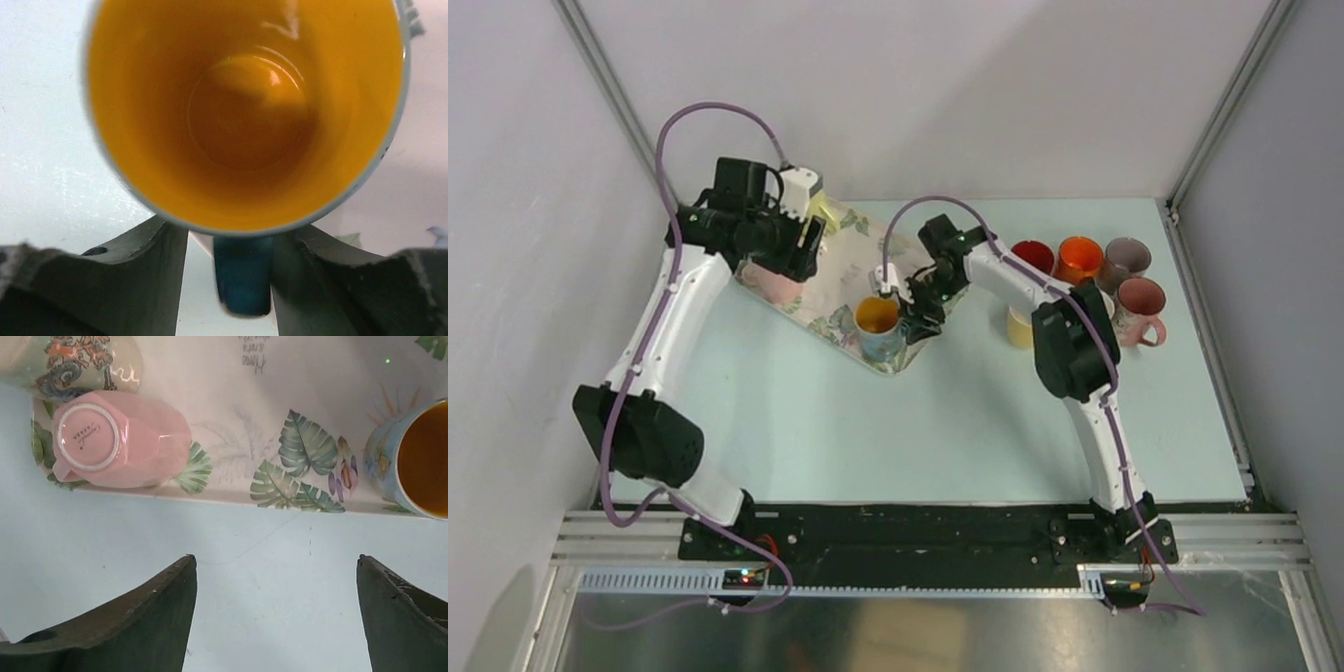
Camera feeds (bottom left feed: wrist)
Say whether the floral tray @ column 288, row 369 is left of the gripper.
No.
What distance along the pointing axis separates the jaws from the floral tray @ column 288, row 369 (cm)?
Roughly 26.0 cm.
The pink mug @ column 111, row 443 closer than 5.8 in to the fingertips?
No.
